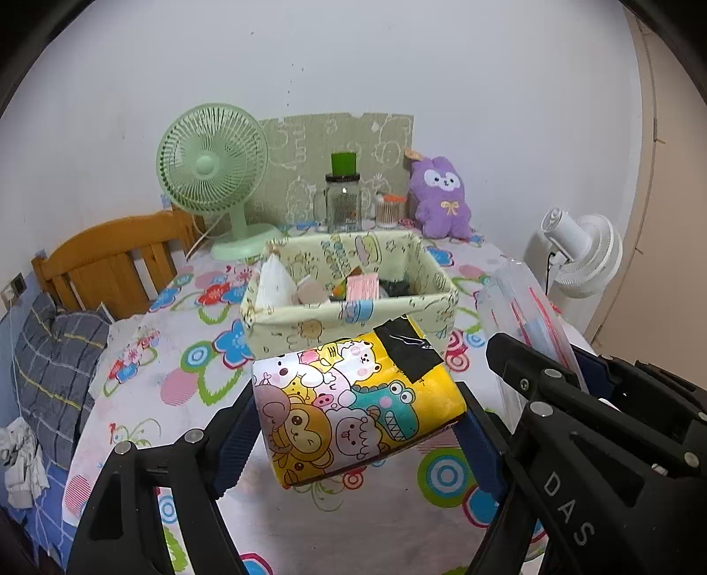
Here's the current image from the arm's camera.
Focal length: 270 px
Q: Depth of the yellow cartoon-animal tissue pack seen at (x=353, y=403) from the viewer?
A: 9.3 centimetres
Q: Please tell me the depth of the pale-green fabric box seen at (x=348, y=288) as seen from the camera.
A: 31.0 centimetres
Q: So how far away from us is the spot at (x=314, y=364) in this picture?
A: 10.3 centimetres
Q: What depth would a depth sensor at the camera report for the spot at (x=451, y=197)?
A: 54.8 centimetres
Q: Say the depth of the spot at (x=366, y=464).
A: 8.5 centimetres
Q: Depth check: is the spot at (x=287, y=292) in front of the spot at (x=258, y=195) from the camera's point of view?
A: Yep
Q: Estimate the distance from the camera to the spot at (x=323, y=423).
A: 8.7 centimetres
